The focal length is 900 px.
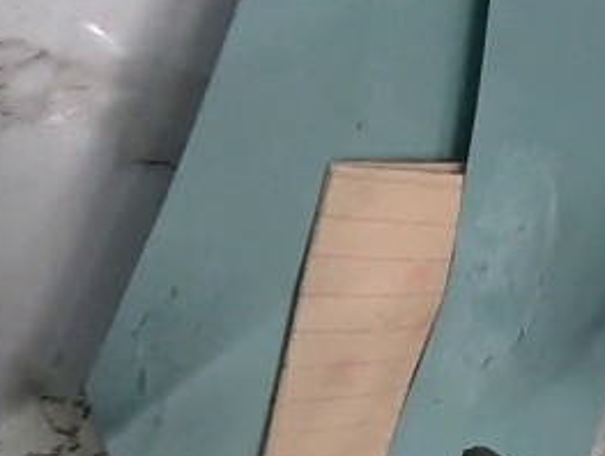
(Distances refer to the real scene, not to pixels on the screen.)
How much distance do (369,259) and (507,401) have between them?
7.6 centimetres

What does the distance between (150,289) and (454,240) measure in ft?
0.240

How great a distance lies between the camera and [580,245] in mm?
228

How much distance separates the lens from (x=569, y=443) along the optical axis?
0.263m

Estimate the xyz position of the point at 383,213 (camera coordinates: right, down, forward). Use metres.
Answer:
(0.016, -0.003, 0.184)

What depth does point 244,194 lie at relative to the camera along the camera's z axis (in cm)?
16.4

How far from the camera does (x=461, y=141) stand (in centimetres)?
19.2

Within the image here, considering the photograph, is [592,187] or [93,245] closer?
[93,245]

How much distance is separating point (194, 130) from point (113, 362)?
0.043 m

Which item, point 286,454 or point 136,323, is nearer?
point 136,323

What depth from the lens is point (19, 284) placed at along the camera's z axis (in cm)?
14.4

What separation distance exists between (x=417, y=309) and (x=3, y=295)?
94 mm

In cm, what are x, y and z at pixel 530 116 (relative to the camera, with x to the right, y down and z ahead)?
(4.9, -2.3, 20.1)

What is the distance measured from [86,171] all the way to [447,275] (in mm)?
90

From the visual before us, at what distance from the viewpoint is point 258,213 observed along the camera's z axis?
0.549ft

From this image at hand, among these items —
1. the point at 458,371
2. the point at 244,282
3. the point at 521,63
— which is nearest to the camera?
the point at 244,282

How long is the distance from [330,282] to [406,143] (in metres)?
0.031

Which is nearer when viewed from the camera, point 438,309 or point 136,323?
point 136,323

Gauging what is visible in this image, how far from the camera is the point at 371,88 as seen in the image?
0.568 ft

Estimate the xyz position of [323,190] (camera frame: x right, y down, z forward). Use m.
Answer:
(0.004, -0.007, 0.174)

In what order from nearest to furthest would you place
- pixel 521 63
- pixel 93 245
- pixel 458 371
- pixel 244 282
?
1. pixel 93 245
2. pixel 244 282
3. pixel 521 63
4. pixel 458 371

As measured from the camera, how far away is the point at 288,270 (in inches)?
6.92

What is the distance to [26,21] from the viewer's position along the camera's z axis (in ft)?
0.432
